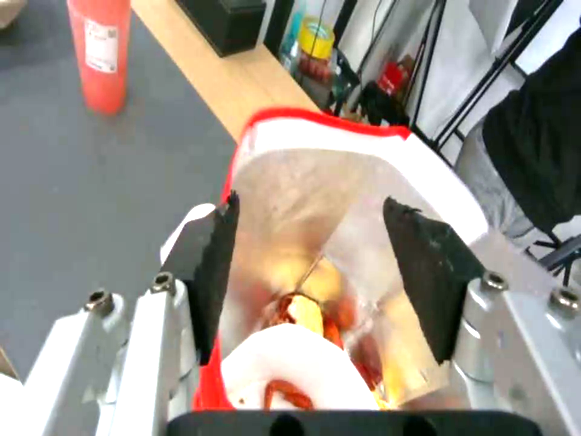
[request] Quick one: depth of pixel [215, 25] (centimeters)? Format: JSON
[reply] {"answer_cm": 66.9}
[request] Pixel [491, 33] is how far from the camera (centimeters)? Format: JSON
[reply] {"answer_cm": 132.2}
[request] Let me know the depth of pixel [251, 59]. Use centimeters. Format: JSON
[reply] {"answer_cm": 73.8}
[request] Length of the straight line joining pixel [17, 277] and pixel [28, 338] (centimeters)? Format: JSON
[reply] {"answer_cm": 6.1}
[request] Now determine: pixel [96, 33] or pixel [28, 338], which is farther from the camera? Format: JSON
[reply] {"answer": "pixel [96, 33]"}
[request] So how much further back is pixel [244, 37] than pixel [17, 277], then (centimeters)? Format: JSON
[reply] {"answer_cm": 36.7}
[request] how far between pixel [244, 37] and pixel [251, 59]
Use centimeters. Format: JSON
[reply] {"answer_cm": 4.2}
